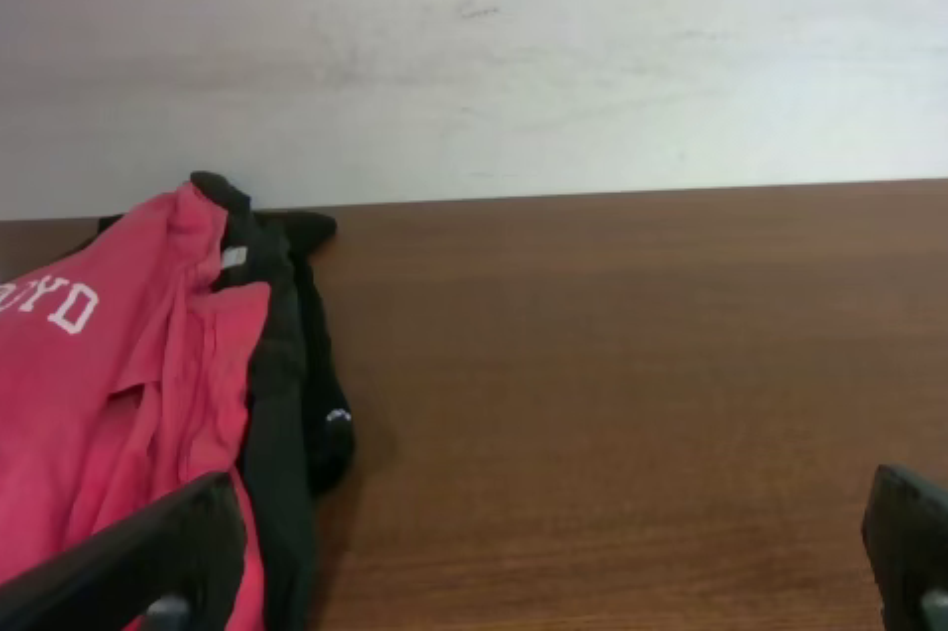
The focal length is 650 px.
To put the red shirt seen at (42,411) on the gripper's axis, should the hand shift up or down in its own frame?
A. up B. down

B

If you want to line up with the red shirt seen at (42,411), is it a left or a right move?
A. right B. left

B

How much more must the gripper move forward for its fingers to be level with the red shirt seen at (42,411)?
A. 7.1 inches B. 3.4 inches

A

